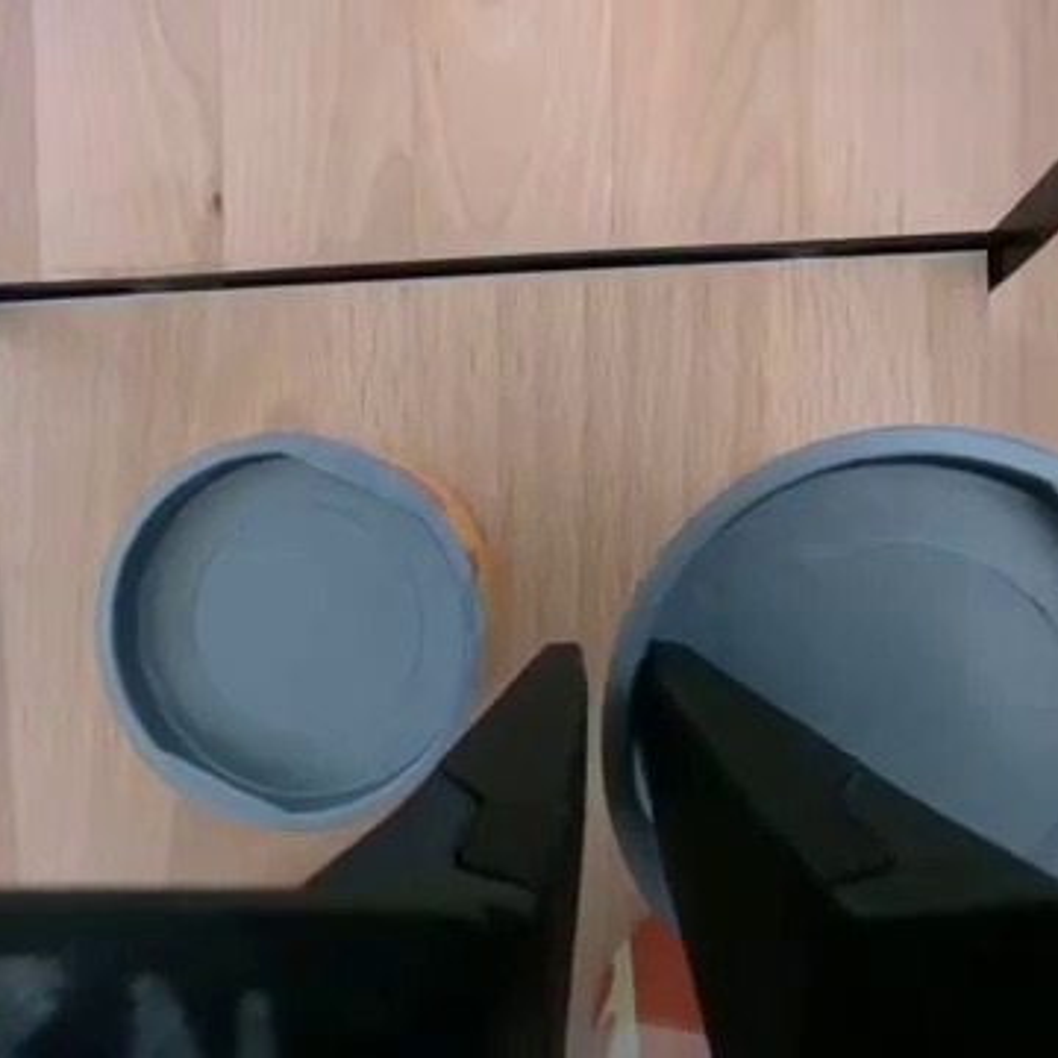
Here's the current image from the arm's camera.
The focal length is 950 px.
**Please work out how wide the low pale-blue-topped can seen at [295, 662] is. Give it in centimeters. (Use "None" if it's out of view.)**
6.1

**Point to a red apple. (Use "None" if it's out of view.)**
None

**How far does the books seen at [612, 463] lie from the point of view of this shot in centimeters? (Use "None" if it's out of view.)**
None

